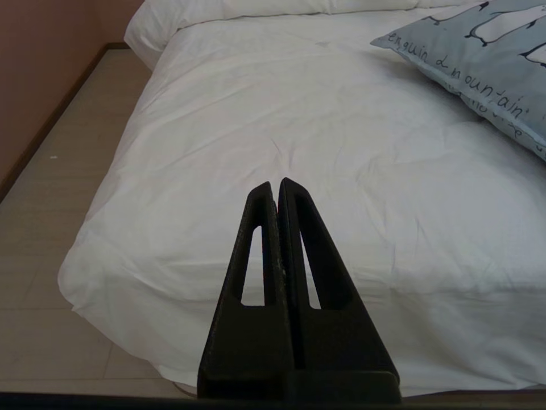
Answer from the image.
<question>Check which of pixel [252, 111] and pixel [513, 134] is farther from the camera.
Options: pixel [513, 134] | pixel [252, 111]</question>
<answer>pixel [252, 111]</answer>
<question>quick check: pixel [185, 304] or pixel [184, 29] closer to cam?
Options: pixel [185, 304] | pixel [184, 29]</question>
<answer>pixel [185, 304]</answer>
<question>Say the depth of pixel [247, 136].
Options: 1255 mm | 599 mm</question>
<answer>599 mm</answer>
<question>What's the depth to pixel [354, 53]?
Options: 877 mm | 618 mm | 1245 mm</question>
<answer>877 mm</answer>
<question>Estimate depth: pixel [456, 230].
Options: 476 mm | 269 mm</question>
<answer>476 mm</answer>
